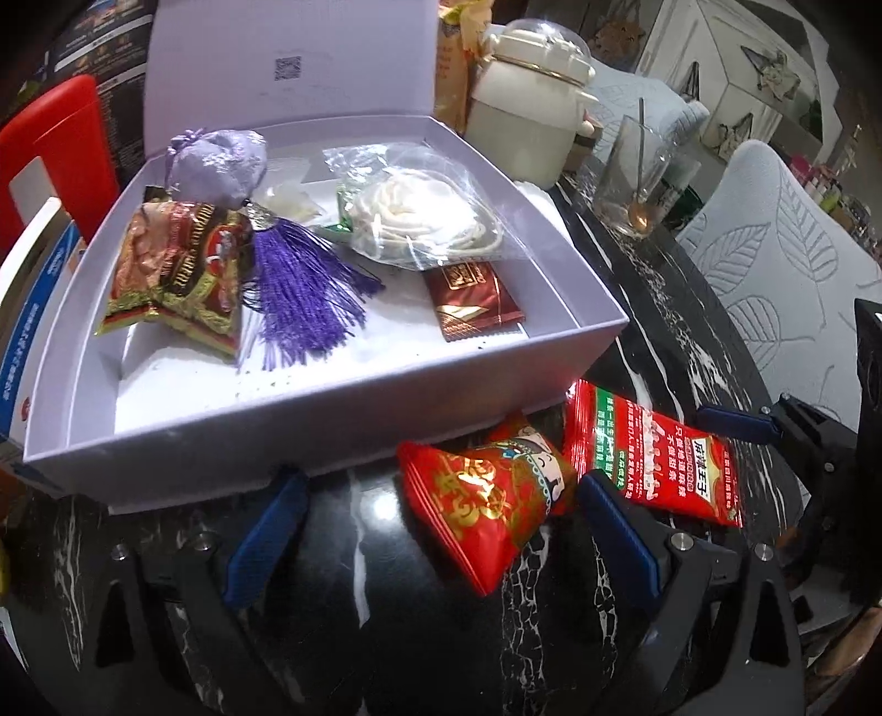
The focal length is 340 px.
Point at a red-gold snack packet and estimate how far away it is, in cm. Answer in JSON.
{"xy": [496, 502], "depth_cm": 9.2}
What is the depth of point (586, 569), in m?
0.114
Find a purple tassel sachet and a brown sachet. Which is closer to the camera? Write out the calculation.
Purple tassel sachet: at (221, 160), depth: about 11.8 cm
Brown sachet: at (474, 300), depth: about 16.5 cm
Depths: 11.8 < 16.5
Closer to the camera: purple tassel sachet
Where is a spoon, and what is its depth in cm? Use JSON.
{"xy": [640, 177], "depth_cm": 22.8}
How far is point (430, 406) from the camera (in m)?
0.102
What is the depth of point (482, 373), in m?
0.096
